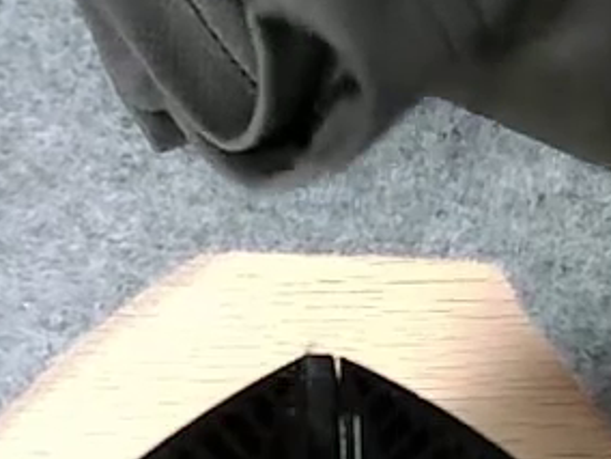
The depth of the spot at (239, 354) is 20 centimetres.
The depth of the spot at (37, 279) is 20 centimetres.
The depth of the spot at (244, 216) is 19 centimetres.
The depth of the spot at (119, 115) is 18 centimetres.
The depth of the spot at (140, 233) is 19 centimetres.
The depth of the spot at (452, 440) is 11 centimetres.
